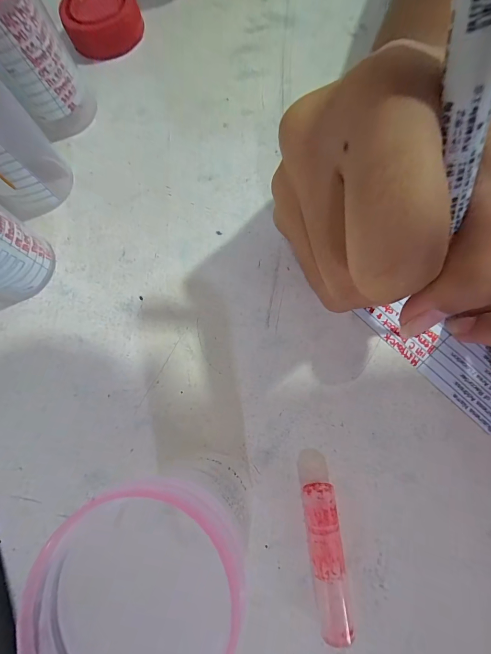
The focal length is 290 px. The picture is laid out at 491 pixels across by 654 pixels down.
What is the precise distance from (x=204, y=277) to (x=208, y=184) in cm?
5.1

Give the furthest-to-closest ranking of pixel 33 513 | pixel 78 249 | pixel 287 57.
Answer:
pixel 287 57 > pixel 78 249 > pixel 33 513

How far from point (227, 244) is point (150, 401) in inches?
3.16

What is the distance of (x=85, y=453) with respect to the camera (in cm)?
12.1

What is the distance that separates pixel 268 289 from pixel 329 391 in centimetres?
5.2

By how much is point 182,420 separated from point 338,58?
0.688 ft

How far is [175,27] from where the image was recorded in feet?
0.598

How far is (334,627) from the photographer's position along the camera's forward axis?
89mm

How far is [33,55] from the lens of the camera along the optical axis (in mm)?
137

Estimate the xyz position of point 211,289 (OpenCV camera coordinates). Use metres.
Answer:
(-0.015, -0.017, 0.136)

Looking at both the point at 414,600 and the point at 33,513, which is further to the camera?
the point at 33,513

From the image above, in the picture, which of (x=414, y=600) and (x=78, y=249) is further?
(x=78, y=249)

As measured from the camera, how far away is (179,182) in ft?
0.509

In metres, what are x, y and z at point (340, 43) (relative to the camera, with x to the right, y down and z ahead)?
(0.054, -0.160, 0.172)

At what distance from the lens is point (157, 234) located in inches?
5.79

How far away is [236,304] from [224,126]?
0.101 metres

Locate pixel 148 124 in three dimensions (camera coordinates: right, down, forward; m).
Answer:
(-0.053, -0.110, 0.167)

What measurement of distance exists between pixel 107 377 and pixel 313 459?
9.4 cm

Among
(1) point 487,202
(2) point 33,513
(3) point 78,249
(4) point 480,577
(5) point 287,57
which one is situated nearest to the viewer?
(1) point 487,202

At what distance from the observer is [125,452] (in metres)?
0.119

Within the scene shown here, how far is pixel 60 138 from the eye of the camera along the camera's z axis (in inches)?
6.65

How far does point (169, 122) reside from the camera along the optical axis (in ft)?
0.545

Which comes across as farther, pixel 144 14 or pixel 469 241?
pixel 144 14
